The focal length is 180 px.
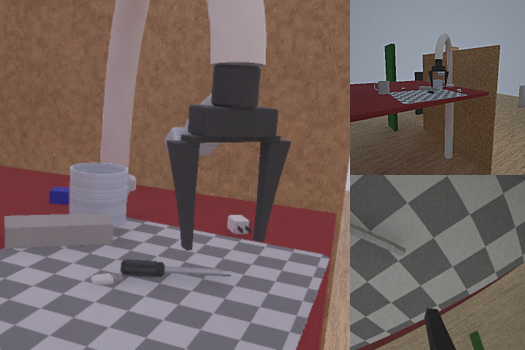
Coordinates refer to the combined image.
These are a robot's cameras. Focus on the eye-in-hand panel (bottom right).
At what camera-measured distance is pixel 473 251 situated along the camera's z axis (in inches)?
7.02

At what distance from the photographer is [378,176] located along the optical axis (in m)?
0.120

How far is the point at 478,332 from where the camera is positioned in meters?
1.737

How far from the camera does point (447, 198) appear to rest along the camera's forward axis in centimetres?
14.4

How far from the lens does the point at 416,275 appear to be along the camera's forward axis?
0.178 metres

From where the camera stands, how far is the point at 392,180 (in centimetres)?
12.5

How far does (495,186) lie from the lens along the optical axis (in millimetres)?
147
